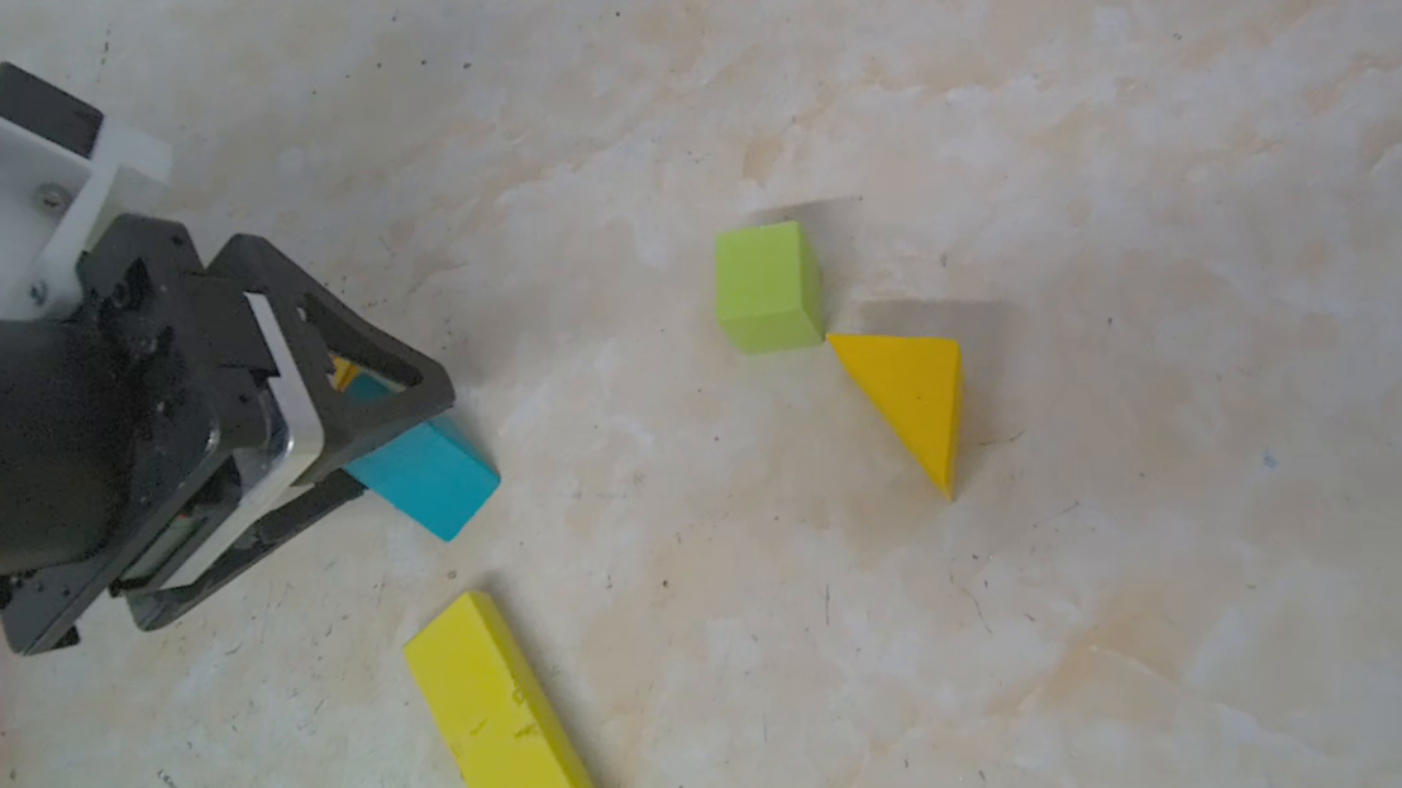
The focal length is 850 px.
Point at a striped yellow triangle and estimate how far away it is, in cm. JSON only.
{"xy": [906, 371], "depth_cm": 24.9}
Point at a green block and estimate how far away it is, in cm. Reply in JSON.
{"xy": [772, 318], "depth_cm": 27.2}
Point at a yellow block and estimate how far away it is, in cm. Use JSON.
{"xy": [527, 777], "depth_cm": 25.4}
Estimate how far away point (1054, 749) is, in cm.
23.8
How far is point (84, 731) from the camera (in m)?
0.310
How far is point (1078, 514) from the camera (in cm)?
25.5
